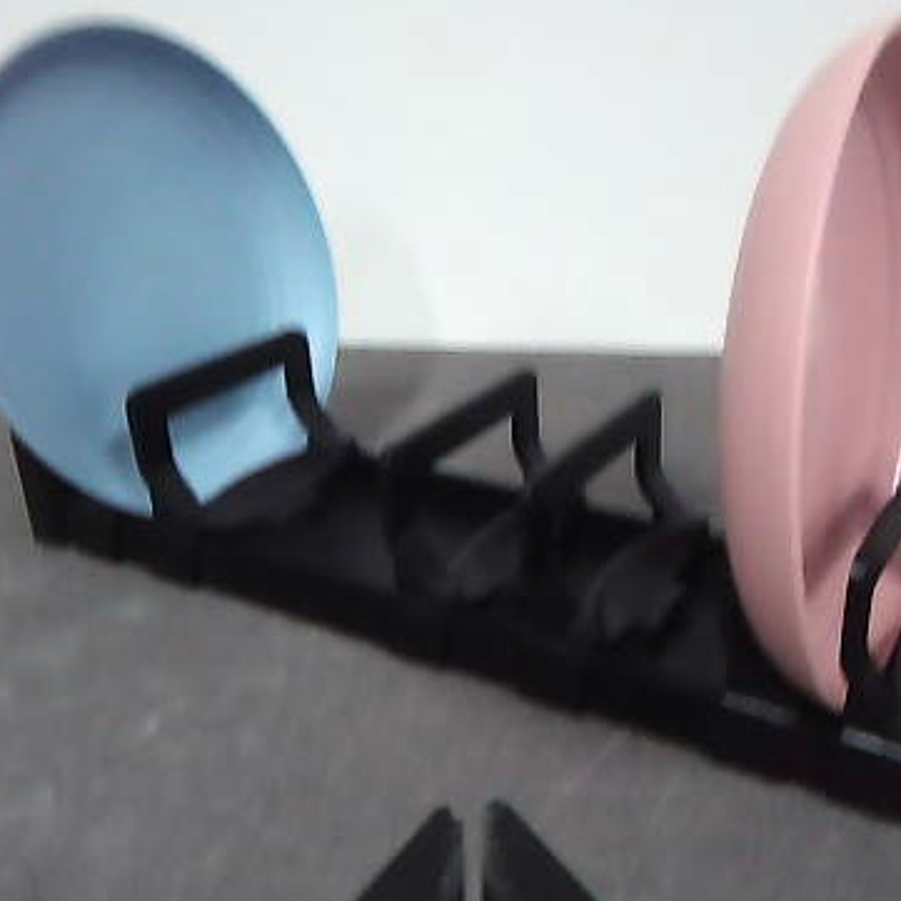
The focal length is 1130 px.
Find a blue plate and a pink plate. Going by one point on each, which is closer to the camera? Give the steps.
Blue plate: pixel (136, 253), depth ≈ 48.0 cm
Pink plate: pixel (849, 380), depth ≈ 39.1 cm
Depths: 39.1 < 48.0
Closer to the camera: pink plate
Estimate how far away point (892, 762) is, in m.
0.323
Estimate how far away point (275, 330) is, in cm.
52.4
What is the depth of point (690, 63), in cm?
63.7
